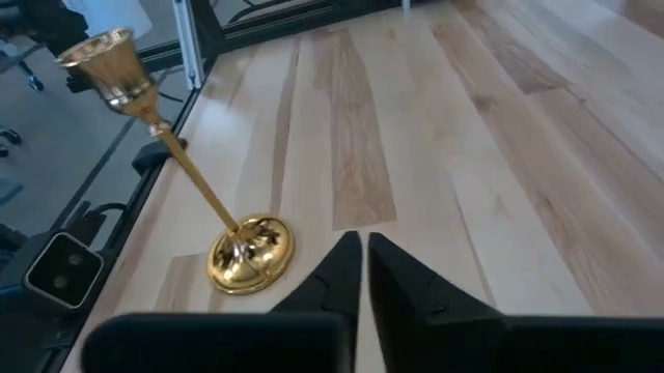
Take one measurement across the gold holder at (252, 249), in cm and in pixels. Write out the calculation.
Real size ≈ 16.2 cm
Edge pixels: (96, 35), (270, 283)
Size in pixels = √((270 - 96)² + (283 - 35)²) = 303 px
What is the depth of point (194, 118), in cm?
40.9
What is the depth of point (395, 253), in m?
0.087
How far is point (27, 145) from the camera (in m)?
2.494
